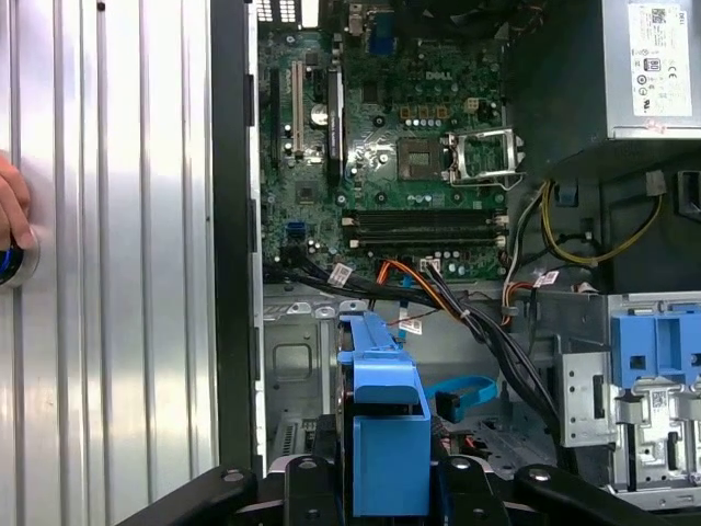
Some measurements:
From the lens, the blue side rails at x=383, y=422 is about 11.7 centimetres away.
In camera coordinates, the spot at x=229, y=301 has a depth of 25.1 centimetres.
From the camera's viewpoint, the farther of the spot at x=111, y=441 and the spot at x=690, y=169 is the spot at x=111, y=441.
